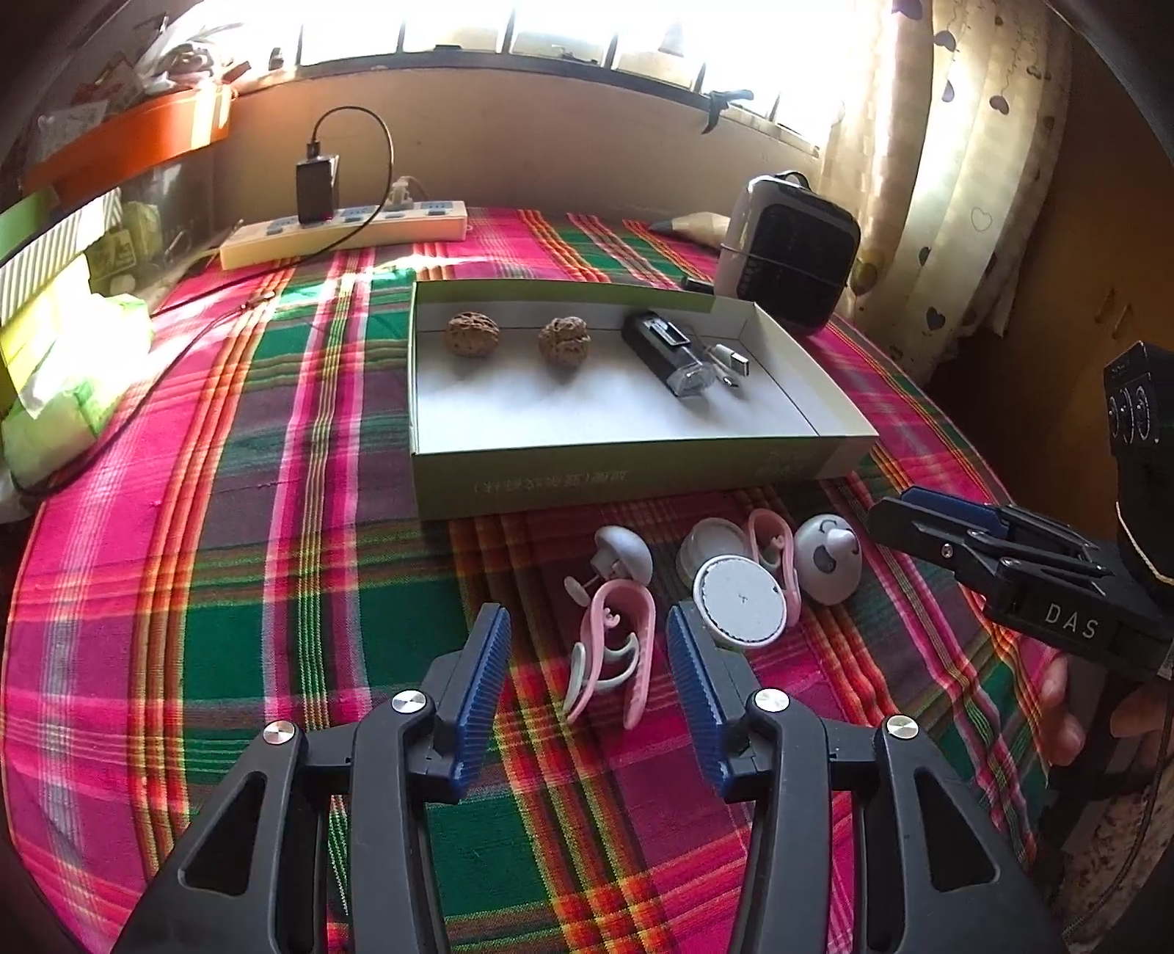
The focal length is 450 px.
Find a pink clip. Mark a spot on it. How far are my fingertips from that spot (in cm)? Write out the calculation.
Where the fingertips would meet: pixel (585, 616), depth ~ 13.1 cm
Pink clip: pixel (625, 597), depth ~ 14.7 cm
Forward = object depth - fingertip depth = 14.7 - 13.1 = 1.6 cm
Right of the fingertips ~ 1.3 cm
Down from the fingertips ~ -0.2 cm
Straight-line distance = sqrt(forward**2 + right**2 + down**2) = sqrt(1.6**2 + 1.3**2 + (-0.2)**2) = 2.1 cm
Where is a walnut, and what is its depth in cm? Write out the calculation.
Position in the image: (564, 343)
Edge pixels: (538, 342), (589, 342)
Size in the image = 589 - 538 = 51 px
Physical size ~ 2.7 cm
Distance from the camera = focal length * physical size / size in the image = 450 * 2.7 / 51 = 23.8 cm
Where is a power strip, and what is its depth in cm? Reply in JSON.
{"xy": [275, 240], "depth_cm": 29.5}
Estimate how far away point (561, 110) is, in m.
0.432
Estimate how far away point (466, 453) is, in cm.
14.4
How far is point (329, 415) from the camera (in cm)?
19.5
